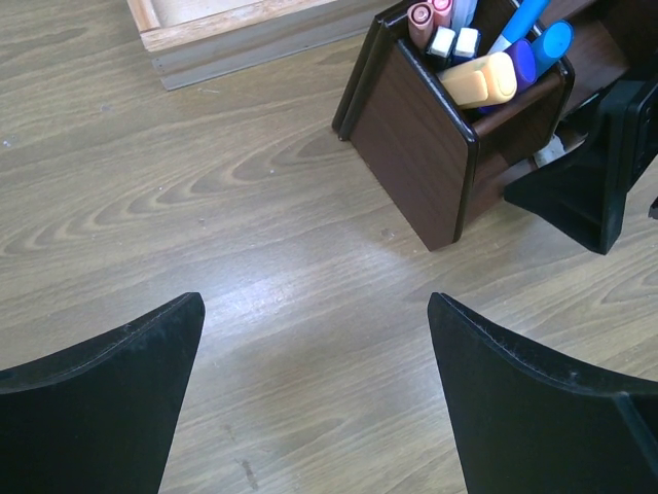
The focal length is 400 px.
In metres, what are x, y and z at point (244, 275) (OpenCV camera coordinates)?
(-0.069, 0.019, 0.320)

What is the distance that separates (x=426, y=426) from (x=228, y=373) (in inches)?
6.28

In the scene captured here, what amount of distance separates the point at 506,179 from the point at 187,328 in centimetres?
26.8

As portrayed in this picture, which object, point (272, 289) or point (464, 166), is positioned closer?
point (464, 166)

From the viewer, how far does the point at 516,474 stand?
0.081 metres

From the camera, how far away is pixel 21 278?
0.987ft

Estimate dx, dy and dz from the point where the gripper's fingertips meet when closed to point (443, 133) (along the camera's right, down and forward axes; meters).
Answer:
(0.069, -0.085, 0.076)

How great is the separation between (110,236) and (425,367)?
0.270 metres

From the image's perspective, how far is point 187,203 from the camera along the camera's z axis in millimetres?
325

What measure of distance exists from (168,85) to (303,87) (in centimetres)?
11.4

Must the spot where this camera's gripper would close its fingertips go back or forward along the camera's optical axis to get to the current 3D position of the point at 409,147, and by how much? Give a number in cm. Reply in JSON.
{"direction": "forward", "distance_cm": 11.5}

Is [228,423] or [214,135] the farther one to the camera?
[214,135]

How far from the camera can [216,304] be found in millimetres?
314

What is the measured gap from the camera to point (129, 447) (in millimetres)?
97

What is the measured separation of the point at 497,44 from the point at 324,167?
0.519ft

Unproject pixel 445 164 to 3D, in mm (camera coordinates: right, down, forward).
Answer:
(68, -53, 242)

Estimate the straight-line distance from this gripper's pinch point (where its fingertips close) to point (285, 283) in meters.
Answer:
0.176

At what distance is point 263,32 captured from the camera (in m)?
0.317

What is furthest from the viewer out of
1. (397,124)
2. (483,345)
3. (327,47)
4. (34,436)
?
(327,47)

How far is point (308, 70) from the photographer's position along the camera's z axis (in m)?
0.357

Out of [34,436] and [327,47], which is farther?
[327,47]

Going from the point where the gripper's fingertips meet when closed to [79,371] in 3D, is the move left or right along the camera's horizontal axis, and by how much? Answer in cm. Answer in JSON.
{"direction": "left", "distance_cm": 4.4}

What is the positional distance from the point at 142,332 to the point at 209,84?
0.974 feet

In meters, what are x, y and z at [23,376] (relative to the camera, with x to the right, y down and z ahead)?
(-0.059, 0.024, 0.076)

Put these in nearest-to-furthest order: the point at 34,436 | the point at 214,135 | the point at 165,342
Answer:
1. the point at 34,436
2. the point at 165,342
3. the point at 214,135

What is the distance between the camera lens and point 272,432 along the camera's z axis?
0.990 ft

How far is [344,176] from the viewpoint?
13.52 inches
